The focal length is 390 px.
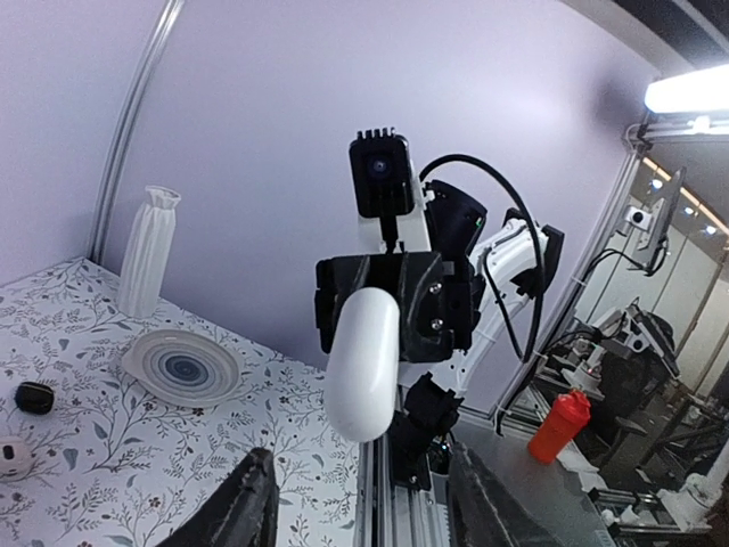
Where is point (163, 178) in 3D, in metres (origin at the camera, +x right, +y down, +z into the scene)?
(-0.419, -0.191, 0.740)

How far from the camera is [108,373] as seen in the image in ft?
1.590

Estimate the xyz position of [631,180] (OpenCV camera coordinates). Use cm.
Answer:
(57.9, -18.7, 67.9)

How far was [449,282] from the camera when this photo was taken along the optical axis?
24.0cm

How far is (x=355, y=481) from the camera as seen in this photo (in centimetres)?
51.3

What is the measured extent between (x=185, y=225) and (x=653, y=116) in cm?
99.0

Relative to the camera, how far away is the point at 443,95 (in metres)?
0.677

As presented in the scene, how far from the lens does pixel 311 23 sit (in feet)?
2.135

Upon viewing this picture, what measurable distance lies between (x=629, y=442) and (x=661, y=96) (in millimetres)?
3514

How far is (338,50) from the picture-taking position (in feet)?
2.176

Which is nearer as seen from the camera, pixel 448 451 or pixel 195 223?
pixel 448 451

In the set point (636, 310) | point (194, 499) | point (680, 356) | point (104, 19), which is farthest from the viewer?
point (680, 356)

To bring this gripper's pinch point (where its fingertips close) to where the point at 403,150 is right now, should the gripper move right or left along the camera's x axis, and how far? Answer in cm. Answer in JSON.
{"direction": "right", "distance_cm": 2.4}

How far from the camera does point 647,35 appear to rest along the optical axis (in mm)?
1627

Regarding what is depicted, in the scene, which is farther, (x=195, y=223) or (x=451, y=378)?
(x=195, y=223)

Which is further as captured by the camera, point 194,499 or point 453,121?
point 453,121

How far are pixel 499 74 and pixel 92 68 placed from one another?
2.533 ft

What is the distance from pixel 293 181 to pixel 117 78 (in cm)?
43.6

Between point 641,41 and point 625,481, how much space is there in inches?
118.06

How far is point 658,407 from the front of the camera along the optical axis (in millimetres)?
3293

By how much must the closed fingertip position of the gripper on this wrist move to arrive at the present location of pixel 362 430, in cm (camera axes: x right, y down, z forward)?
(0.0, 0.3, 3.0)

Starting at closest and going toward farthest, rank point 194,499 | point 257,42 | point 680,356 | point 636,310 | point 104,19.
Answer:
point 194,499 < point 104,19 < point 257,42 < point 636,310 < point 680,356

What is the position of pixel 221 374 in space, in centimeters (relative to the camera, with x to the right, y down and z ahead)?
(-23.2, 17.7, 60.5)

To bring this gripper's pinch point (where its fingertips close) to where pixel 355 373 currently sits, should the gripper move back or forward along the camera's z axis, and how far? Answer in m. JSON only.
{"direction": "forward", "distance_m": 0.033}

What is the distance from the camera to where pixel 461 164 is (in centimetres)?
70.7

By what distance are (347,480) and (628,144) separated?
0.838 m

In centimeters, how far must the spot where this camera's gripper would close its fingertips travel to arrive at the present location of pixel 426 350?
11.7
